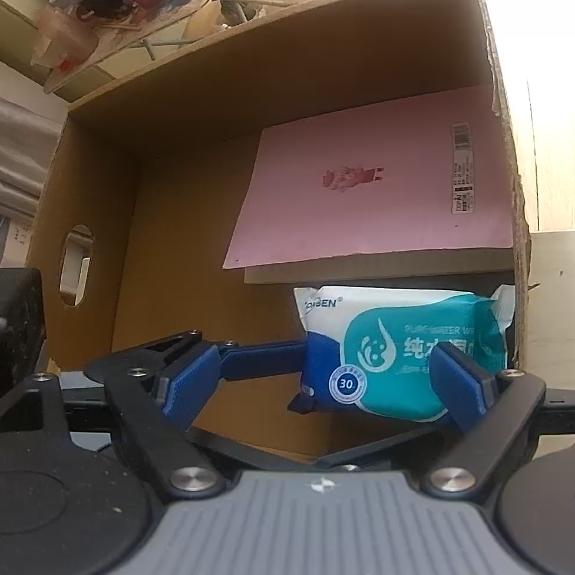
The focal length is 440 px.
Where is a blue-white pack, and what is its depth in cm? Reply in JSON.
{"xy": [369, 339], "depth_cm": 23.1}
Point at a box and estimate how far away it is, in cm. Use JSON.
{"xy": [154, 158], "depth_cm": 44.0}
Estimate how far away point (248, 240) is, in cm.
32.3
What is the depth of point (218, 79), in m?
0.321
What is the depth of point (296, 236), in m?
0.303
